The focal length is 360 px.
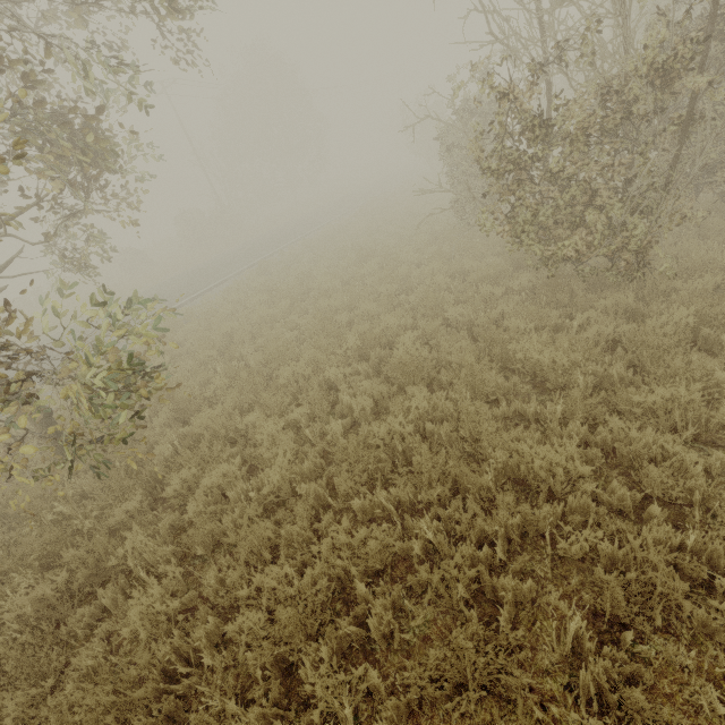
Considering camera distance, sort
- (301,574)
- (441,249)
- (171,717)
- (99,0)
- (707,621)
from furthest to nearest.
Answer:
(441,249), (99,0), (301,574), (171,717), (707,621)

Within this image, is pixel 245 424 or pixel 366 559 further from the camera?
pixel 245 424

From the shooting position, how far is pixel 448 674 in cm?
264

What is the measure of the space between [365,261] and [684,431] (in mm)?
10660

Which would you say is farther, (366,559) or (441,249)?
(441,249)

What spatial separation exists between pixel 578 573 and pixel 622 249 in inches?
211

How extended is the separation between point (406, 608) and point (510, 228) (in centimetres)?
554

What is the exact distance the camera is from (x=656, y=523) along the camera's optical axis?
3.00 meters

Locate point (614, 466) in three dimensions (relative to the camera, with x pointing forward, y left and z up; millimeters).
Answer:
(3973, -2762, -1136)

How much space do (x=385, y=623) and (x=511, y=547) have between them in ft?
4.61

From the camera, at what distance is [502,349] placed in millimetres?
5934

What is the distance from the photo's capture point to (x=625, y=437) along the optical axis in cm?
410

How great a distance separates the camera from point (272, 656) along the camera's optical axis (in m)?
2.97

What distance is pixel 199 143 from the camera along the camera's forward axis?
32.3 meters

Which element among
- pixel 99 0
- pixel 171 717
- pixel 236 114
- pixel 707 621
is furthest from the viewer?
pixel 236 114

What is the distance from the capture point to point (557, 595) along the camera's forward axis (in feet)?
10.0

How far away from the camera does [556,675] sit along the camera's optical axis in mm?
2688

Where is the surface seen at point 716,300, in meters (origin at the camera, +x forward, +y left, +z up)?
(5.02, -4.90, 0.85)

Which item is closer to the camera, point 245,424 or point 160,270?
point 245,424

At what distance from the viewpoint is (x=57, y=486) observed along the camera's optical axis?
6293 millimetres

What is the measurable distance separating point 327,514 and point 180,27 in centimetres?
789

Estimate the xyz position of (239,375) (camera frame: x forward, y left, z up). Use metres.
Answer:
(7.74, 2.62, -0.28)
